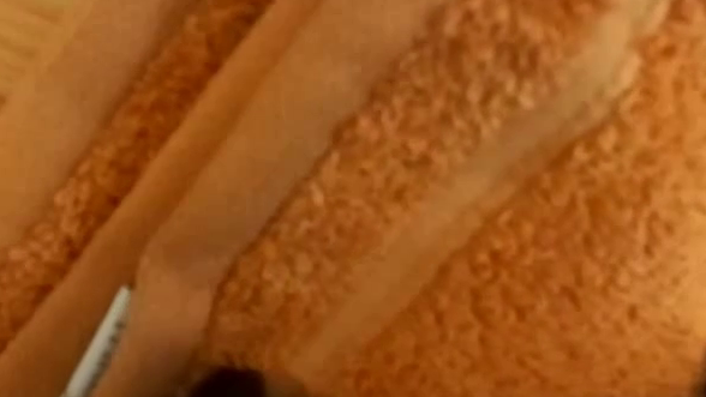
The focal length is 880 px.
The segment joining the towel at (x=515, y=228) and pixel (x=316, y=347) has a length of 3.6 centimeters.
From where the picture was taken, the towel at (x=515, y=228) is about 13.5 centimeters away.
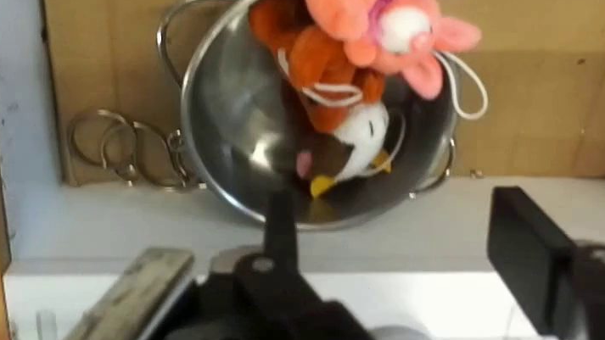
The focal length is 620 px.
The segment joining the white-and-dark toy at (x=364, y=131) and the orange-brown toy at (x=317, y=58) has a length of 4.1 centimeters.
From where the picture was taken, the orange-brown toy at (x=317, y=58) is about 26.4 centimeters away.
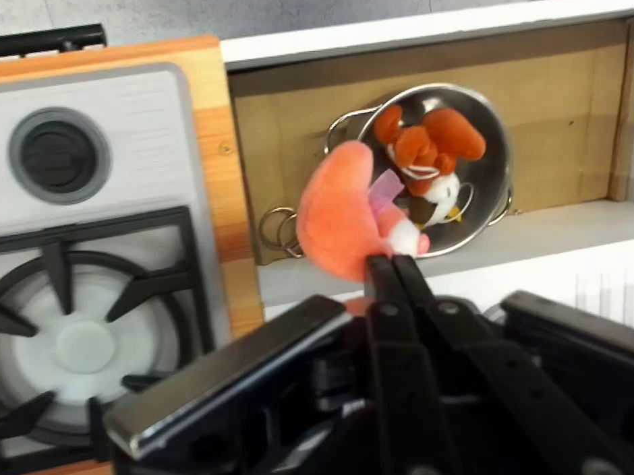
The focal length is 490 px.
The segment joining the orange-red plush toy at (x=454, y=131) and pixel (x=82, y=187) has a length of 22.5 centimeters.
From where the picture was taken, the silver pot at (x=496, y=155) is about 35.8 centimeters away.
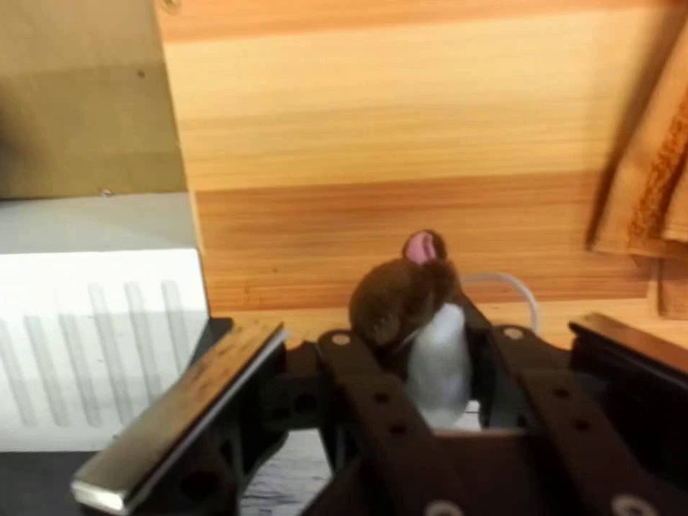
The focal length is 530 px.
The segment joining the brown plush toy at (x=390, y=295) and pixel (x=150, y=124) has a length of 23.8 centimeters.
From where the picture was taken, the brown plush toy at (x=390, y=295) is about 13.9 centimeters away.
